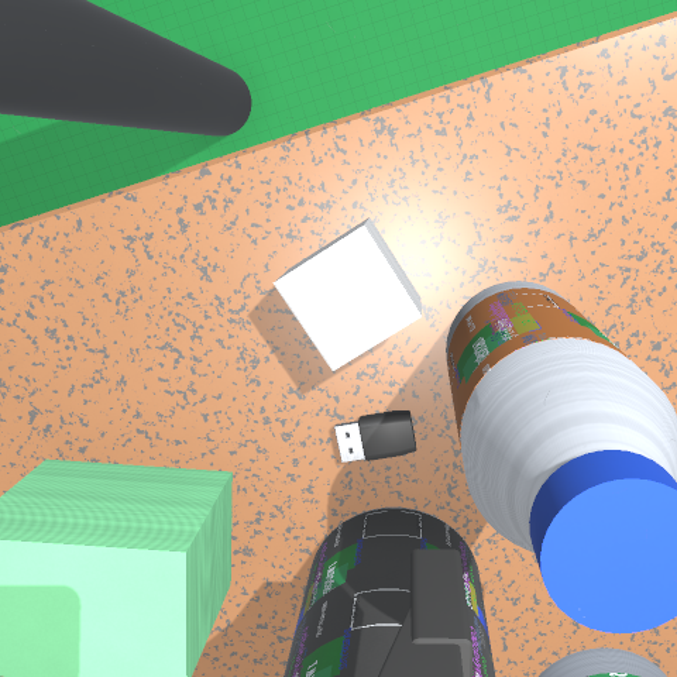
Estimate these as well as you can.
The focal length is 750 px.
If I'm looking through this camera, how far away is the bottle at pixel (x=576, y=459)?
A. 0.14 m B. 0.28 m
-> A.
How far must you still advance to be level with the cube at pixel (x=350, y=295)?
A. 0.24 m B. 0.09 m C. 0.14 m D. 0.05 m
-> B.
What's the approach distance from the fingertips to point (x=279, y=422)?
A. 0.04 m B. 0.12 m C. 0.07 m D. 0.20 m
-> B.
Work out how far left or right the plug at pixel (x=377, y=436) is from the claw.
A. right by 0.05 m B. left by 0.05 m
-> B.
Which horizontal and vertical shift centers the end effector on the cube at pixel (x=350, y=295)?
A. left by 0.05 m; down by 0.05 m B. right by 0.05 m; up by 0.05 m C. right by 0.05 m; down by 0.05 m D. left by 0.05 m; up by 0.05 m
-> D.
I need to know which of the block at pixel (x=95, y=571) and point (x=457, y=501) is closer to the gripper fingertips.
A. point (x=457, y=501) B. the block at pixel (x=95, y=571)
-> A.
